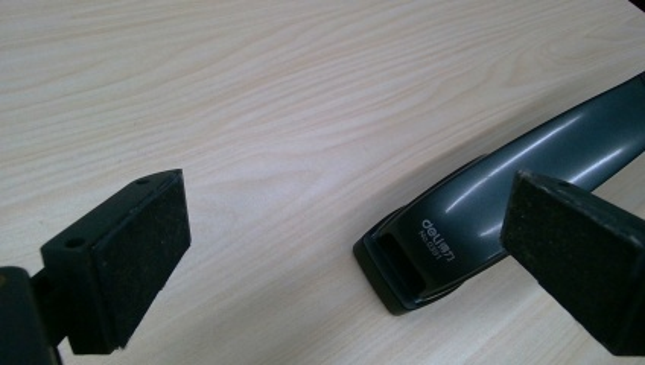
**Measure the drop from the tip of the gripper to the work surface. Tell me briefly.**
The tips are 84mm up.

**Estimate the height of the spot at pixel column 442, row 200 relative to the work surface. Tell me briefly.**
It's 45mm up.

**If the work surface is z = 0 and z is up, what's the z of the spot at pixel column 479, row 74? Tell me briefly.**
Its height is 0mm.

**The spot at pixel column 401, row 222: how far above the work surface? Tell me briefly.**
Its height is 35mm.

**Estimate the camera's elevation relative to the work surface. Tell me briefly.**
It's 179mm up.

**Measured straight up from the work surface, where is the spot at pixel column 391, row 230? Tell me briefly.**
It's 28mm up.

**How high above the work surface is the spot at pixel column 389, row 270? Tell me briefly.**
Its height is 15mm.

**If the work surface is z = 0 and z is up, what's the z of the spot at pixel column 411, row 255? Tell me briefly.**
It's 32mm up.

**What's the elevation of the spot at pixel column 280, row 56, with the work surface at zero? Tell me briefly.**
It's 0mm up.

